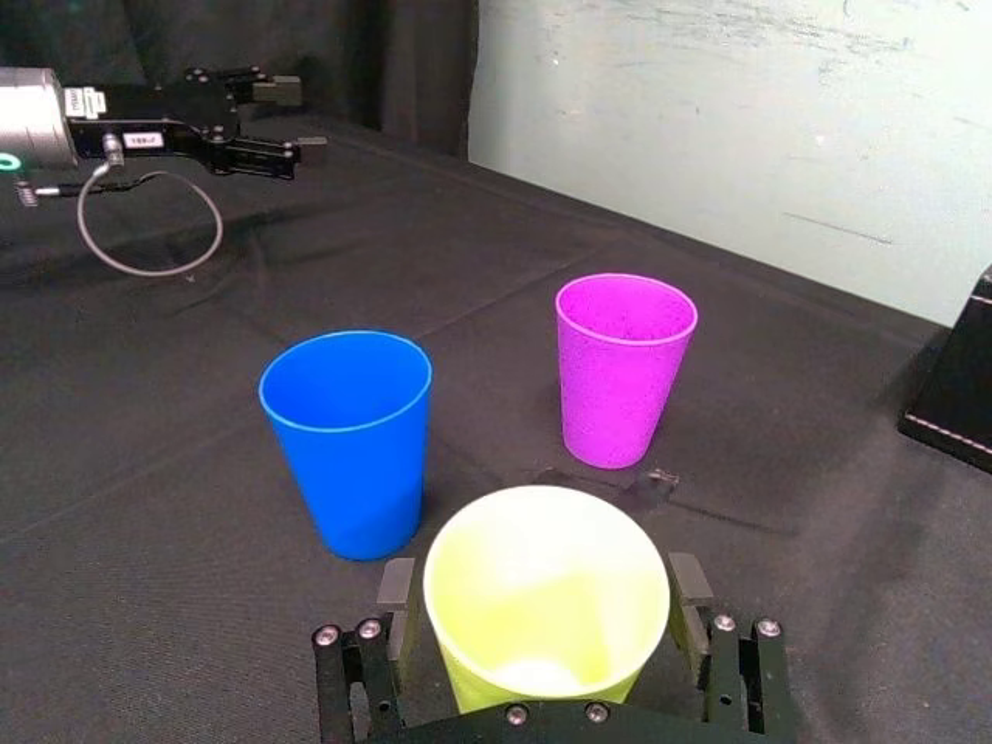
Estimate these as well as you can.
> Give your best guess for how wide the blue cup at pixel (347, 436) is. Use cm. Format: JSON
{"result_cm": 5.6}
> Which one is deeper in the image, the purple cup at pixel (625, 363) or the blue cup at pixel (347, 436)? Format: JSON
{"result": "purple cup"}
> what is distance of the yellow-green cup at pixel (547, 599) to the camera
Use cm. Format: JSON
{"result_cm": 19.9}
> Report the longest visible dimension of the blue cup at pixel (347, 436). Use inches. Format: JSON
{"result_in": 3.7}
